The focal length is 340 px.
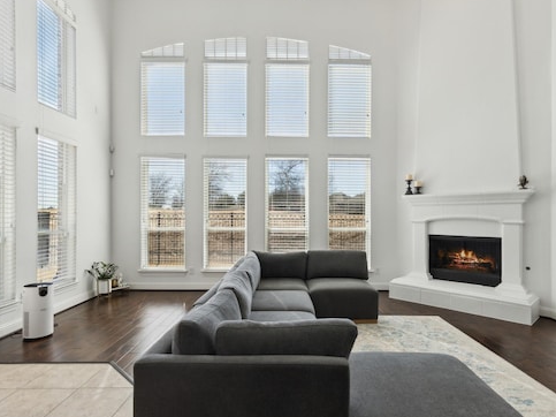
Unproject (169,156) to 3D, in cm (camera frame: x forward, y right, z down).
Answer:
(641, -201, -97)

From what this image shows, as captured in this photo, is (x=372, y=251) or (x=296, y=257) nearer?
(x=296, y=257)

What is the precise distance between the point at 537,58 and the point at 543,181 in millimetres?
1671

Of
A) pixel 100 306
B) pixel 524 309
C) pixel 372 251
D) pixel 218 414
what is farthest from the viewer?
pixel 372 251

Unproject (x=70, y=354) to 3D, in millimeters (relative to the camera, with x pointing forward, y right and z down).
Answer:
(3426, -2095, 1477)

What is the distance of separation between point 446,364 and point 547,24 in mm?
4923

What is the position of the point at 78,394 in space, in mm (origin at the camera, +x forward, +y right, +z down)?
(2633, -1554, 1454)

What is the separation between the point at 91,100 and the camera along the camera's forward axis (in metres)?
5.80

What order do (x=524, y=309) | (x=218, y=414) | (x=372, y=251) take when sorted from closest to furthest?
(x=218, y=414)
(x=524, y=309)
(x=372, y=251)

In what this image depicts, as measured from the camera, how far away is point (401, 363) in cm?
202

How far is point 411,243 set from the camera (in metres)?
5.95

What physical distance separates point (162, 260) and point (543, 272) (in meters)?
6.06

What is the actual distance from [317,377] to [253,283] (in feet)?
7.52

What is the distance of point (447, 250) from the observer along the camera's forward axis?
5.39 metres

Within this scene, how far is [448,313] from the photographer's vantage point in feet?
15.6

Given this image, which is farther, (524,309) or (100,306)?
(100,306)

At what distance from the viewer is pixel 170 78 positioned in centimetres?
648

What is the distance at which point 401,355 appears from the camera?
2.15m

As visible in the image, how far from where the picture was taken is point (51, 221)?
486 cm

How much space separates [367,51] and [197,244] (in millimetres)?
4803

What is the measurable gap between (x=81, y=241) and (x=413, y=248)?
5434 millimetres

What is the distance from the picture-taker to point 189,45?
6.45 m

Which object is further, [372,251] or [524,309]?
[372,251]
